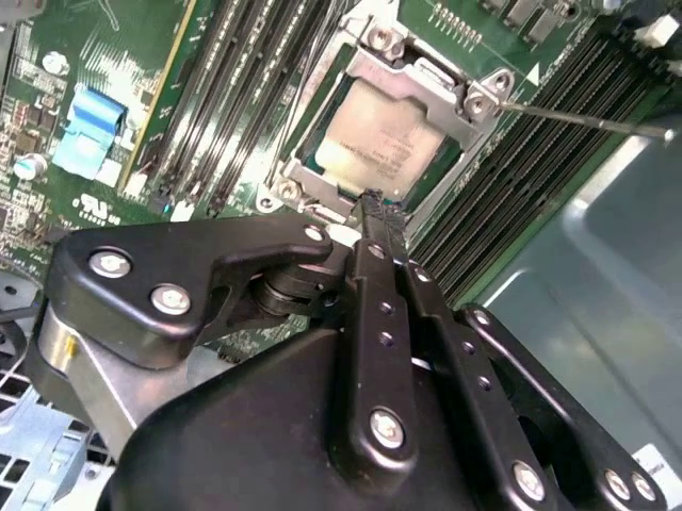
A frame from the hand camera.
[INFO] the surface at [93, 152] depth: 16.8 cm
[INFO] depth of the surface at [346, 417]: 6.2 cm
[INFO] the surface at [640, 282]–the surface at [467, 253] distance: 7.2 cm
